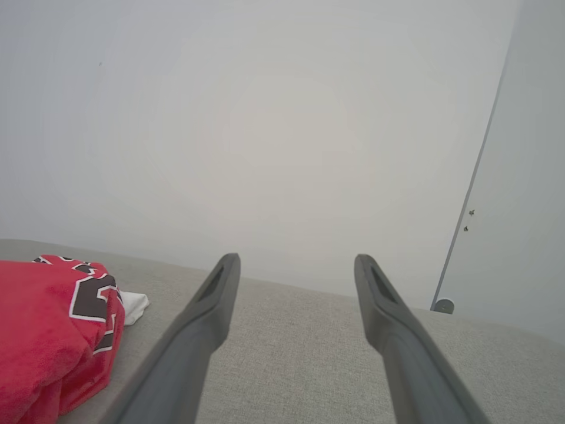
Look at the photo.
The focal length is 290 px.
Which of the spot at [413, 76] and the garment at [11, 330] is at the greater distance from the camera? the spot at [413, 76]
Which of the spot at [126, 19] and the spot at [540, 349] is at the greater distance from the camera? the spot at [126, 19]
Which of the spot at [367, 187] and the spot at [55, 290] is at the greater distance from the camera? the spot at [367, 187]
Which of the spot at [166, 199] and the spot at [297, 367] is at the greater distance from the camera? the spot at [166, 199]
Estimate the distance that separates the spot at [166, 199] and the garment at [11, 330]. 48.3 cm
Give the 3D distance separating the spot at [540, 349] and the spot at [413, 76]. 46.7 cm
